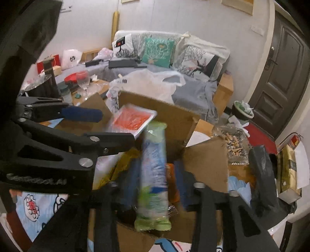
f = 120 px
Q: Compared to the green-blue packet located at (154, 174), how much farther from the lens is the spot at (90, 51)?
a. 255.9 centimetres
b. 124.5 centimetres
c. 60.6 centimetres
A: b. 124.5 centimetres
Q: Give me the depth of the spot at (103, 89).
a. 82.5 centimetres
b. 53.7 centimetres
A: b. 53.7 centimetres
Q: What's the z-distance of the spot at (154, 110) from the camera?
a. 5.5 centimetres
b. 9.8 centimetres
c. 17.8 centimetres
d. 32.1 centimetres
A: c. 17.8 centimetres
